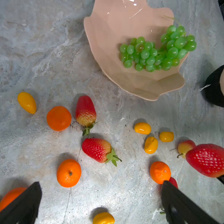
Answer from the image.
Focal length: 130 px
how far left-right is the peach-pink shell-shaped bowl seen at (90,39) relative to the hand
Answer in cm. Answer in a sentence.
The arm's lateral step to align the jaws with the peach-pink shell-shaped bowl seen at (90,39) is 2.1 centimetres to the left.

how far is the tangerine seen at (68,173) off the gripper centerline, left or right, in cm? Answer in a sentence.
The side-to-side move that centers the gripper on the tangerine seen at (68,173) is 5.4 centimetres to the left.

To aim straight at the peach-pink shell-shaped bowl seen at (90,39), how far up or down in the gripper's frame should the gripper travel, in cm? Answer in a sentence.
On the wrist cam picture, the peach-pink shell-shaped bowl seen at (90,39) is away from where the fingers aim, vertically, by 10.0 centimetres up.

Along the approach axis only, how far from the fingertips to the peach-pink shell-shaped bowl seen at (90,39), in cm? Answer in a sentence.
The along-axis distance from the fingertips to the peach-pink shell-shaped bowl seen at (90,39) works out to 20.5 centimetres.

